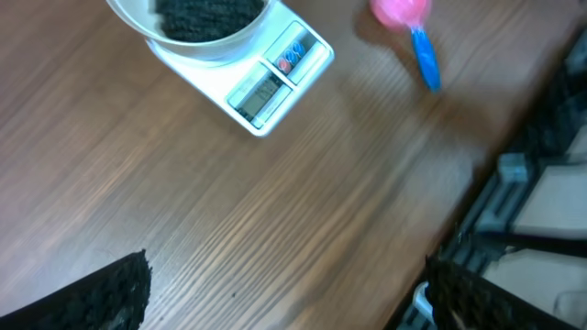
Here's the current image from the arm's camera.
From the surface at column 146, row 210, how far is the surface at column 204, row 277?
10.1 centimetres
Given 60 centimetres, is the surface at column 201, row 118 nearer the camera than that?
Yes
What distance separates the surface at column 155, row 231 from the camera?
33.8 centimetres
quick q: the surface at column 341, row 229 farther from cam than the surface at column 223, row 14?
Yes
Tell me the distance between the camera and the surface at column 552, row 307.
38.6 centimetres
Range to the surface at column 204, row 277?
33.9 centimetres
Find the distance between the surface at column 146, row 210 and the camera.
34.0 centimetres
